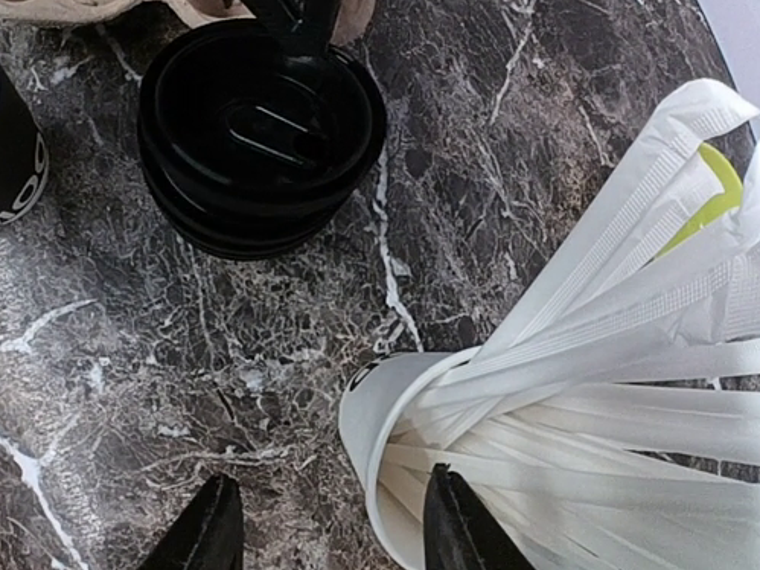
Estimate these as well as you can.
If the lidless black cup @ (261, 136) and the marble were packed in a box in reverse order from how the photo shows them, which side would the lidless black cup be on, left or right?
Left
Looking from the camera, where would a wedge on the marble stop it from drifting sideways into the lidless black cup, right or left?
Right
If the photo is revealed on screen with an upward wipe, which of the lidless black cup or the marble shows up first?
The marble
